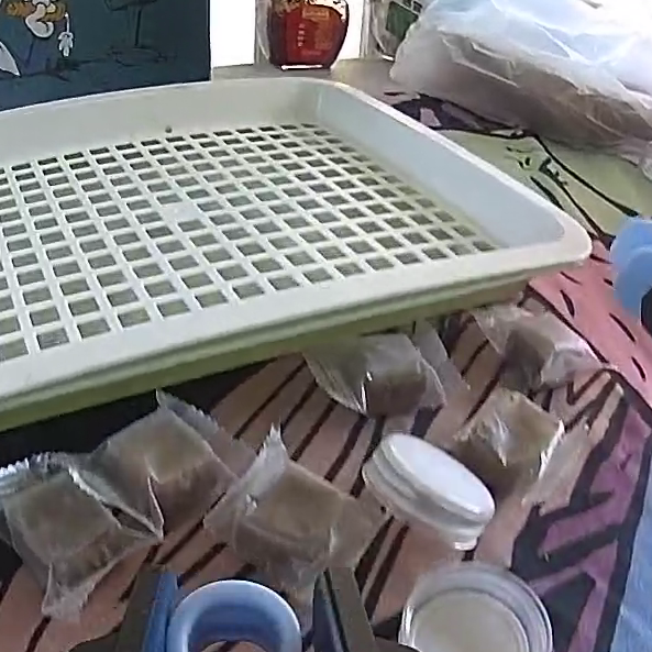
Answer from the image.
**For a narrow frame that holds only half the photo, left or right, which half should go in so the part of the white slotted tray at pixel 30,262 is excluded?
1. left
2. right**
2

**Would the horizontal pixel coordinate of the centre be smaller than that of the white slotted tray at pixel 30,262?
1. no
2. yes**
1

